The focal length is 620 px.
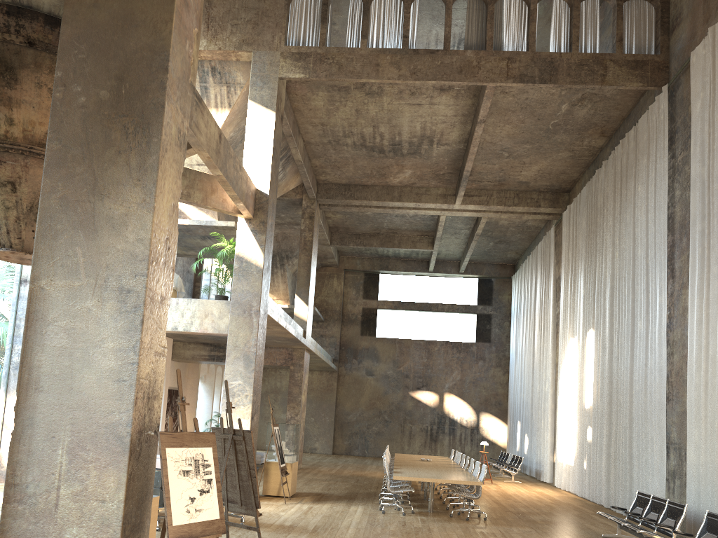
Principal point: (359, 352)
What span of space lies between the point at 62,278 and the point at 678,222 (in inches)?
425

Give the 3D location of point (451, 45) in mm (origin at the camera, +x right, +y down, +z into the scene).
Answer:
(2937, -9693, 19477)

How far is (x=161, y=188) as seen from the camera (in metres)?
5.71

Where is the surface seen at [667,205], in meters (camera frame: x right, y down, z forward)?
(6.10, -2.90, 12.17)

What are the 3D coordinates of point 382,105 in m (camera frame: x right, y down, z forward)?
(0.57, -6.01, 15.00)

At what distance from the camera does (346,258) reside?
2935cm

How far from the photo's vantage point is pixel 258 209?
1269cm

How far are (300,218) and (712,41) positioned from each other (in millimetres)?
14536

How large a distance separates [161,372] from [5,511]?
1.77 meters

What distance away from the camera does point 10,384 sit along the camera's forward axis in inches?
496

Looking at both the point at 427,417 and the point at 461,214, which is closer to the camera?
the point at 461,214

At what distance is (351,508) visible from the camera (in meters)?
12.0

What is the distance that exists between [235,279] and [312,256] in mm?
7797

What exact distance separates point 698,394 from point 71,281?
373 inches

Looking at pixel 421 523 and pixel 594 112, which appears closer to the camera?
pixel 421 523

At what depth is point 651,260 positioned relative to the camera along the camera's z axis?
12.4 metres

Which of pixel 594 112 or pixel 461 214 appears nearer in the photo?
pixel 594 112

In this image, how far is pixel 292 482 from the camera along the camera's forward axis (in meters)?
13.1

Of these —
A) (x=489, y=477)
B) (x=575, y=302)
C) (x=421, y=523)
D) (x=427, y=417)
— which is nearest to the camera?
(x=421, y=523)

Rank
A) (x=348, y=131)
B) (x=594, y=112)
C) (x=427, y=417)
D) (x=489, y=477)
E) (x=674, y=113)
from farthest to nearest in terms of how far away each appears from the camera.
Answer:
(x=427, y=417) > (x=489, y=477) > (x=348, y=131) > (x=594, y=112) > (x=674, y=113)

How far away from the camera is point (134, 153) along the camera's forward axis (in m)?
5.65

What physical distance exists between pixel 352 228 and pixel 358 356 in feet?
22.2

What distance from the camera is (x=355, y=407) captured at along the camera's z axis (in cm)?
2887
